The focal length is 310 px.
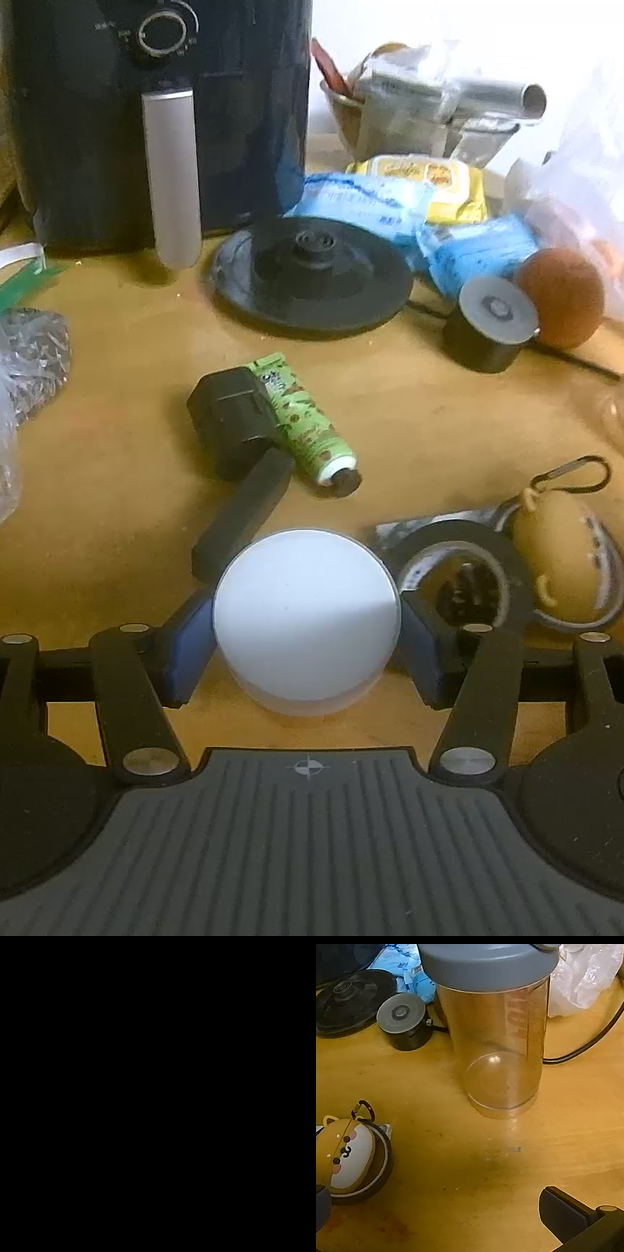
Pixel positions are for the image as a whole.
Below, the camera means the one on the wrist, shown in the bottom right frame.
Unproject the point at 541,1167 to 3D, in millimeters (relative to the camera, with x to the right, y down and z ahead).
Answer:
(57, 54, 243)

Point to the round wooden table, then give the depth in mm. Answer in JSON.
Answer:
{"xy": [525, 1155], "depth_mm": 251}

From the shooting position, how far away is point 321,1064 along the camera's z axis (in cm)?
34.1

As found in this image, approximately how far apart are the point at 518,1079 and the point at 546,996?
0.228ft

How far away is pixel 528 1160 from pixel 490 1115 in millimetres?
51

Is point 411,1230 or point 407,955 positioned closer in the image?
point 411,1230

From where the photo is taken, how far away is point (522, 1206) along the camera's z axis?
0.227 metres

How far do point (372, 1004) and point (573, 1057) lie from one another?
24.0cm

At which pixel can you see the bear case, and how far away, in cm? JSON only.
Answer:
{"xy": [343, 1155], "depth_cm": 22.9}

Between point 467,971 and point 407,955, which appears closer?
point 467,971

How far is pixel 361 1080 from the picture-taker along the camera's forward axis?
0.317 metres

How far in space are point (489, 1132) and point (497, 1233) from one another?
0.085 m

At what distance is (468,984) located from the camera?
0.516 ft

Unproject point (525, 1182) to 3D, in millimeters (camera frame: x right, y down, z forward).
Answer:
(43, 64, 238)

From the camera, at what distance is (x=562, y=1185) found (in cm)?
23.4

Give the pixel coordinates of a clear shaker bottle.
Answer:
(494, 1001)

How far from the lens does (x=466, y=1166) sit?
25.2 centimetres

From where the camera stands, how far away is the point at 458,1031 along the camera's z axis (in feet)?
0.666

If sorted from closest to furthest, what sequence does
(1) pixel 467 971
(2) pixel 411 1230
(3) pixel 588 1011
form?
(1) pixel 467 971, (2) pixel 411 1230, (3) pixel 588 1011

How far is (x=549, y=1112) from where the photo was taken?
0.891ft
